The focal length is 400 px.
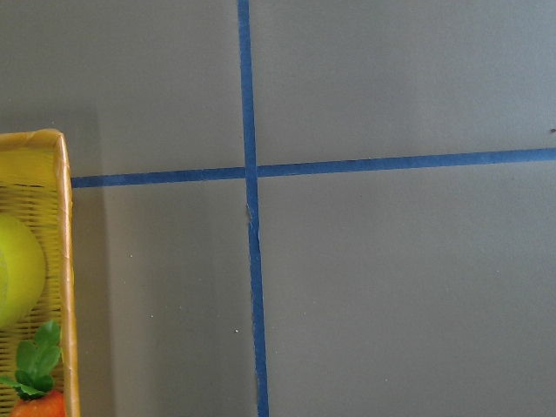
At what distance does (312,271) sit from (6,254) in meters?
0.25

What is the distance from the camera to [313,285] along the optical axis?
35.7 centimetres

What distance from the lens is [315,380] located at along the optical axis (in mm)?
357

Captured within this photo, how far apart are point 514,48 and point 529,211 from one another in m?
0.14

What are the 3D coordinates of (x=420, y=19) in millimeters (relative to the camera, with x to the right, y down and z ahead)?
(125, -165, 350)

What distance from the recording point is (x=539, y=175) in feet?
1.13

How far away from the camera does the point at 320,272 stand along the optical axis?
0.36 meters

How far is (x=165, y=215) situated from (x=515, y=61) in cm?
33.5

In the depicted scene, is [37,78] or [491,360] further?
[37,78]

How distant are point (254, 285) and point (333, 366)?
100 mm

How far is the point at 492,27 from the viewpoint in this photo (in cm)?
34.6

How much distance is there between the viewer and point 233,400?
0.36 m

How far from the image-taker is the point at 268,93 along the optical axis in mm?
358

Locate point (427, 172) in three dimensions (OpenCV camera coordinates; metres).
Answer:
(0.130, -0.031, 0.350)

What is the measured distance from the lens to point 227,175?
36.0 cm

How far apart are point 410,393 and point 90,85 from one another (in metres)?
0.40

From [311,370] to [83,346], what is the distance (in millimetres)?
207

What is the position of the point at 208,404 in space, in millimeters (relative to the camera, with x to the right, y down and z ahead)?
(-62, 176, 362)

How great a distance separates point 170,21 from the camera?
0.36m
